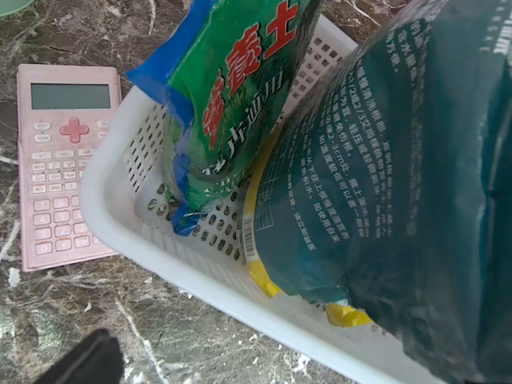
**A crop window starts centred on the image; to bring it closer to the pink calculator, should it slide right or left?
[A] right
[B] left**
[B]

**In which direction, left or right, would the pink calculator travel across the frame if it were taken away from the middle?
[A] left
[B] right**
[A]

